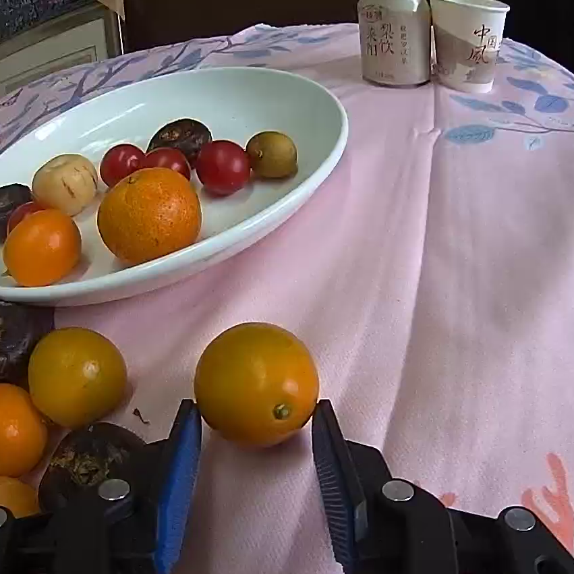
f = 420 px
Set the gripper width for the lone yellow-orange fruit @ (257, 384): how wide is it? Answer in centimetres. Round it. about 4 centimeters
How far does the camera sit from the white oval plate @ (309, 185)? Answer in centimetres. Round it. about 17 centimeters
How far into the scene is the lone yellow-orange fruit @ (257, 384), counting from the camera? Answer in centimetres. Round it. about 11 centimeters
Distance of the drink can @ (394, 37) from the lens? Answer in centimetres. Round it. about 28 centimeters
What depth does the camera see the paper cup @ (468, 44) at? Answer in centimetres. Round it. about 26 centimeters
